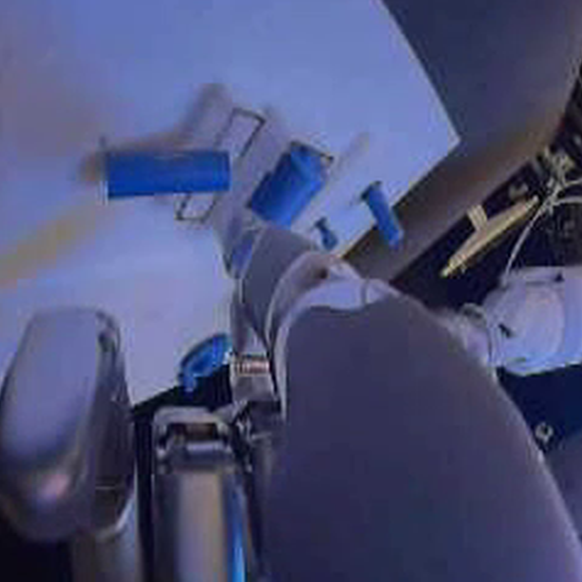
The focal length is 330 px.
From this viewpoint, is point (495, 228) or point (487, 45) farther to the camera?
point (495, 228)

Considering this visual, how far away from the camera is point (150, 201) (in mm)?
158

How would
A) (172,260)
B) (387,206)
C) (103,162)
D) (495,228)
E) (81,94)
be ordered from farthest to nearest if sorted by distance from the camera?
(495,228)
(387,206)
(172,260)
(103,162)
(81,94)

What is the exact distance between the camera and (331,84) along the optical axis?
16.7 cm

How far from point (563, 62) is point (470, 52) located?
0.197 m

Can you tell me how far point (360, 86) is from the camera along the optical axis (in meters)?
0.179

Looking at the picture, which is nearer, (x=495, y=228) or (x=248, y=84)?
(x=248, y=84)

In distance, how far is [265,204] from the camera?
0.572 ft

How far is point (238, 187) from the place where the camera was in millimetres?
168

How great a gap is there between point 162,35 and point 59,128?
4.4 centimetres

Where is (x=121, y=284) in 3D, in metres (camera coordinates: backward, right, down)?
(-0.190, -0.104, -0.006)

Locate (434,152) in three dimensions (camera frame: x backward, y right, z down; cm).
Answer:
(-30.8, 14.0, -11.7)

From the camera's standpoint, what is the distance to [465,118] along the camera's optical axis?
0.917ft

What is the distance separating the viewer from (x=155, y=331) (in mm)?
262

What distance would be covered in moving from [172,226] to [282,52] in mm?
95

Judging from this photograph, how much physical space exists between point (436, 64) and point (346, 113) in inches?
2.83

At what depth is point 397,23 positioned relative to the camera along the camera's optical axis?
151 millimetres

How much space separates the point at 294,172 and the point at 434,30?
0.366 ft

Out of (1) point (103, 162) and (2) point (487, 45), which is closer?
(1) point (103, 162)

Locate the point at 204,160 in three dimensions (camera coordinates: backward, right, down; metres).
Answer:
(-0.136, -0.037, -0.045)

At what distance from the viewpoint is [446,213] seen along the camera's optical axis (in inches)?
22.27

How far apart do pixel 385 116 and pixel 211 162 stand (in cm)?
13.6

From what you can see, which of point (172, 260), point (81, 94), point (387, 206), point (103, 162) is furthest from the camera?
point (387, 206)
